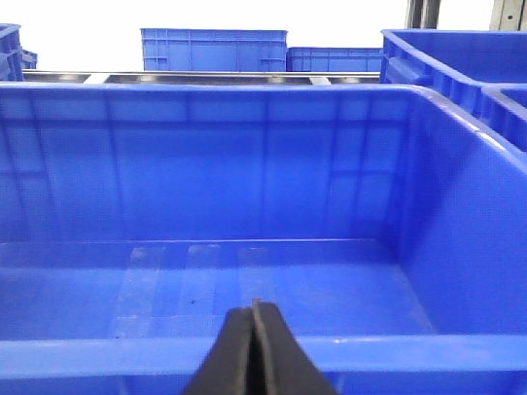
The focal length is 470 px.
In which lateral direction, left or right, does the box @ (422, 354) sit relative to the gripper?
That's right.

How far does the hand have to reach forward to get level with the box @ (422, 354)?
2.7 centimetres in the pointing direction.

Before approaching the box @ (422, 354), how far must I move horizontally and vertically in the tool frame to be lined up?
Move the gripper 5.4 centimetres right and 2.4 centimetres down.

